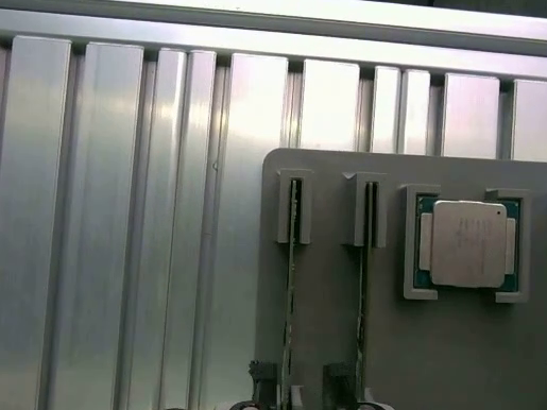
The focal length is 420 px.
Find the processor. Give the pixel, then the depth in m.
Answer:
[467,243], 0.206 m

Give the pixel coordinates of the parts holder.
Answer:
(387,369)

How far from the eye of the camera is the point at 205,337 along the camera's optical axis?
0.22m

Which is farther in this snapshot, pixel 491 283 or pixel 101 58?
pixel 101 58

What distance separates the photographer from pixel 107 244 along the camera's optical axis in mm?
222

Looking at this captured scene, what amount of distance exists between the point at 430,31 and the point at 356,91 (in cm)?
5.6

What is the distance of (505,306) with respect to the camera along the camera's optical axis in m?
0.22

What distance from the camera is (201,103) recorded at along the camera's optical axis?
0.23 meters

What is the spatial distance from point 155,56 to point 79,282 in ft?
0.42

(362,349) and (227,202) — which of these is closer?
(362,349)

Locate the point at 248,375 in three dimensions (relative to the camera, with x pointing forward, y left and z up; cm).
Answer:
(21.7, 1.3, -9.0)

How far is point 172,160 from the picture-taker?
0.23 metres

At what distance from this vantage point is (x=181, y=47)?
23.3 cm

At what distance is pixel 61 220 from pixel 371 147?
0.563 ft

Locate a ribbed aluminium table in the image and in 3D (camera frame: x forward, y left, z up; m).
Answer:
(100, 236), at (0.223, 0.092, -0.017)

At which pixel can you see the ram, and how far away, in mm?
(290, 310), 198 mm

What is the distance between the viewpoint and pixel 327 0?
23.6 centimetres

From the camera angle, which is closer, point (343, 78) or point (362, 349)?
point (362, 349)

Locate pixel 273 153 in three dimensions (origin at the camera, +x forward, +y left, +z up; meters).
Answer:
(0.224, 0.000, 0.027)

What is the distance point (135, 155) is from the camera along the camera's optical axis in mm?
227

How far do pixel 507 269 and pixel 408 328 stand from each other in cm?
5.8
